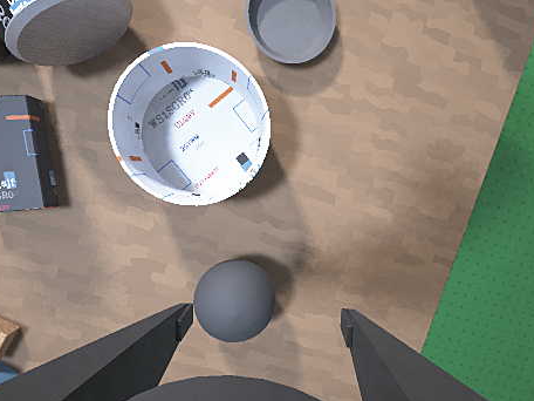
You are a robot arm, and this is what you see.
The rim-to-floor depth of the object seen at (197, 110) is 2.3 in.
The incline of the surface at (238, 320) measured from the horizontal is 9 degrees.
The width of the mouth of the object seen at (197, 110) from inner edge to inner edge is 4.0 in.
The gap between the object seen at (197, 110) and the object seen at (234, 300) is 2.0 in.
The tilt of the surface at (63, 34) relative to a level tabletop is 90 degrees.
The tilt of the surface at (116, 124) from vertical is 3 degrees.
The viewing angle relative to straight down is 6 degrees.
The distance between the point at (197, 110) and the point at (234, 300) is 6.2 in.
